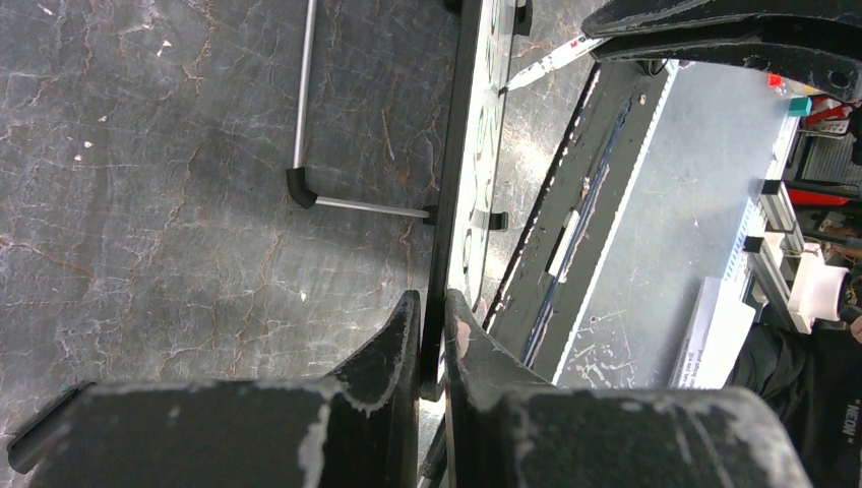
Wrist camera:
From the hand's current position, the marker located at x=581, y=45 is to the right.
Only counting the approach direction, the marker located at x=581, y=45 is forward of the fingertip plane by 15.3 cm.
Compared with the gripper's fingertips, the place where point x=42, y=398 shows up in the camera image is lower.
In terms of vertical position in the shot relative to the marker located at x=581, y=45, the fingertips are further down.
